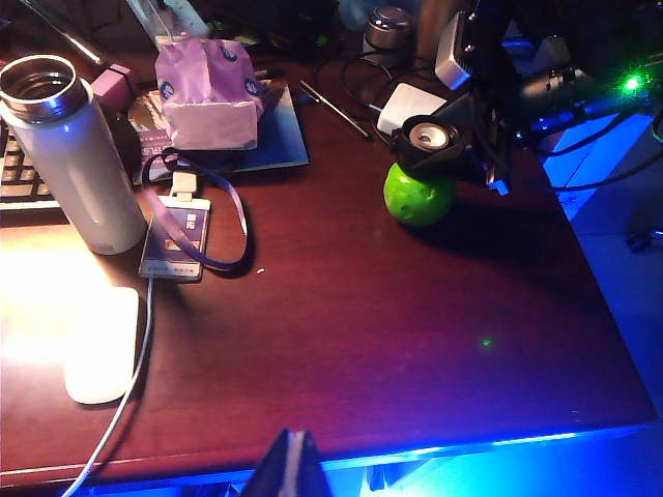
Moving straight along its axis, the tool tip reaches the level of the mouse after 26.3 cm.
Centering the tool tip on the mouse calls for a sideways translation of 21.3 cm left.
